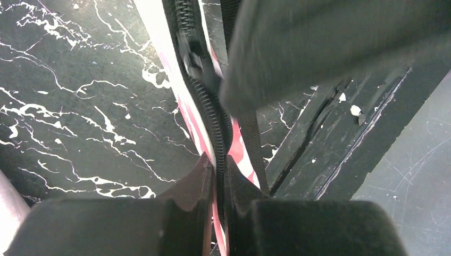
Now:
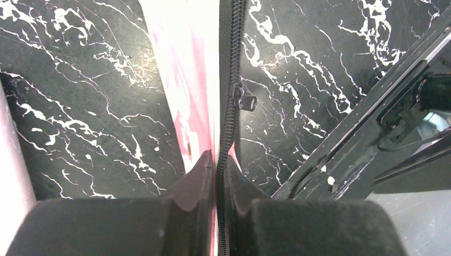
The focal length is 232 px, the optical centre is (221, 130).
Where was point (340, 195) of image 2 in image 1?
[371, 126]
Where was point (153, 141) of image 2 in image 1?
[121, 109]
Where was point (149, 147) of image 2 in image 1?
[119, 116]
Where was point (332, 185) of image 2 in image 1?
[357, 116]
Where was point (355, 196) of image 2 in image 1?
[391, 125]
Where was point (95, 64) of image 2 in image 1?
[23, 33]
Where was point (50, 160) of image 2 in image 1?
[22, 153]
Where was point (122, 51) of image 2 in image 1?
[47, 8]
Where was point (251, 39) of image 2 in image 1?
out of view
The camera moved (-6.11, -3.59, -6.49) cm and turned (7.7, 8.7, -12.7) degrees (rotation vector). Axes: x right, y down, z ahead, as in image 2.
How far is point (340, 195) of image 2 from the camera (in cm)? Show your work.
In image 1: (371, 126)
Lens distortion: small
With the camera's turn undone = (371, 126) rotated by (-7.7, -8.7, 12.7) degrees = (321, 184)
Disparity in x = 321 - 340 = -19 px
Pixels from centre = 321 - 221 = 100 px
Depth = (focal length * move right - pixels from centre * move ahead) / disparity = (232 * (-6.11) - 100 * (-6.49)) / (-19) = (-1417.52 - (-649)) / (-19) = -768.52 / (-19) = 40.4 cm
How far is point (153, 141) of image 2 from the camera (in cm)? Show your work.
In image 1: (121, 109)
Lens distortion: small
With the camera's turn undone = (121, 109) rotated by (-7.7, -8.7, 12.7) degrees = (82, 113)
Disparity in x = 82 - 153 = -71 px
Pixels from centre = 82 - 221 = -139 px
Depth = (focal length * move right - pixels from centre * move ahead) / disparity = (232 * (-6.11) - (-139) * (-6.49)) / (-71) = (-1417.52 - 902.11) / (-71) = -2319.63 / (-71) = 32.7 cm
